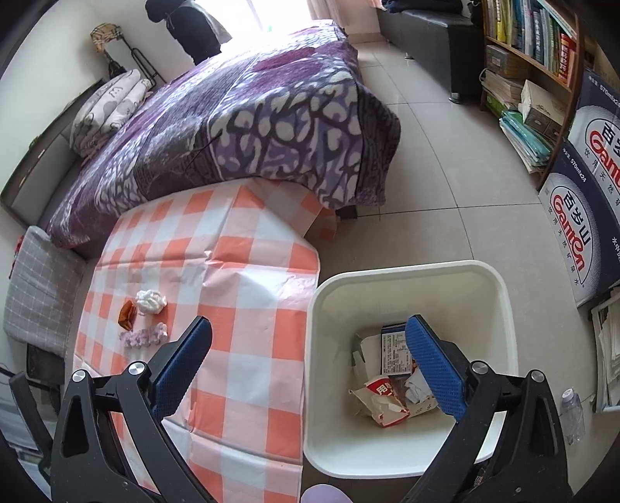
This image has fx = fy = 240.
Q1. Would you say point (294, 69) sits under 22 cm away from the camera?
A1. no

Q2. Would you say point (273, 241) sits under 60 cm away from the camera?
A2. yes

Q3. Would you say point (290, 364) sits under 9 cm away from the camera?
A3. no

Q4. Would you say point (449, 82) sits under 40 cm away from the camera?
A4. no

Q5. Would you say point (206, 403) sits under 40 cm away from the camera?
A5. yes

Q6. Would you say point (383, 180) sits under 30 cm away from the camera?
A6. no

